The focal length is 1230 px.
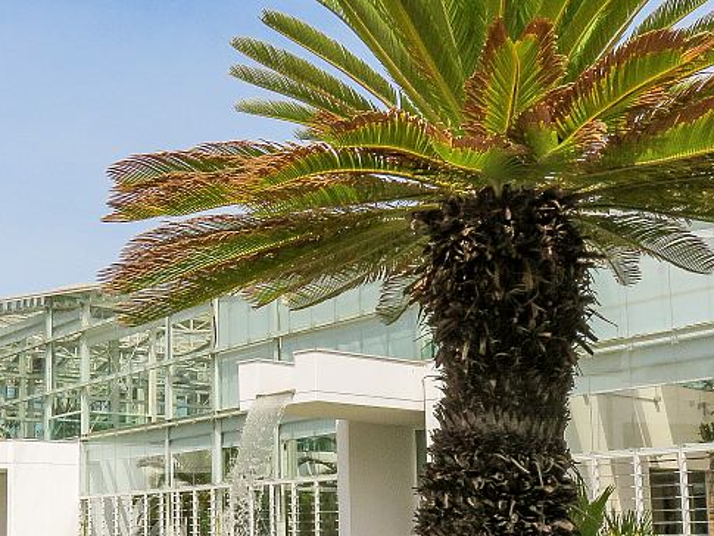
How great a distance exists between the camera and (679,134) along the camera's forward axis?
18.5 ft

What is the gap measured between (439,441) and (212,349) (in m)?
26.2

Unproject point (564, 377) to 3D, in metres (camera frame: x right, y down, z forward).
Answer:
(1.00, 0.54, 6.11)

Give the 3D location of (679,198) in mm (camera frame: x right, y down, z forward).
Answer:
(1719, -371, 6832)

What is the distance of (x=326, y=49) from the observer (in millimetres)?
7519

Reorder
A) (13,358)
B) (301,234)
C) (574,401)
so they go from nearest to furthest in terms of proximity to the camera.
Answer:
(301,234)
(574,401)
(13,358)

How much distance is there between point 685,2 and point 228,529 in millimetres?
24016

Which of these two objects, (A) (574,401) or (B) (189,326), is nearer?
(A) (574,401)

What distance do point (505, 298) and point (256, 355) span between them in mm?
24627

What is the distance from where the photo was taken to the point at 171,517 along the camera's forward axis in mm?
32282

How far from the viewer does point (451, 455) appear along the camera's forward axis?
5.90 meters

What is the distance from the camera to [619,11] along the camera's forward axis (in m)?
6.95

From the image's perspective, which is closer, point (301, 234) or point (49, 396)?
point (301, 234)

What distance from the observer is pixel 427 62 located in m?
6.44

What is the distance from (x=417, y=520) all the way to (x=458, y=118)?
6.97 feet

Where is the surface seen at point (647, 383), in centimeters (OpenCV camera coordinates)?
(469, 189, 2056)

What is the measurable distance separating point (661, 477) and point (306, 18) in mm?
14341

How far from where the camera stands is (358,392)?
21.7 metres

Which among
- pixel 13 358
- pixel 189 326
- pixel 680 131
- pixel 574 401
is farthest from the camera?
pixel 13 358

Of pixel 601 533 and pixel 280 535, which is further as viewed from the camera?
pixel 280 535

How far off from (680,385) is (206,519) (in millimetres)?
14854

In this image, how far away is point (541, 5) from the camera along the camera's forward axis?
661cm

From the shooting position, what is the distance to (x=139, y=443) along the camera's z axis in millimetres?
33851
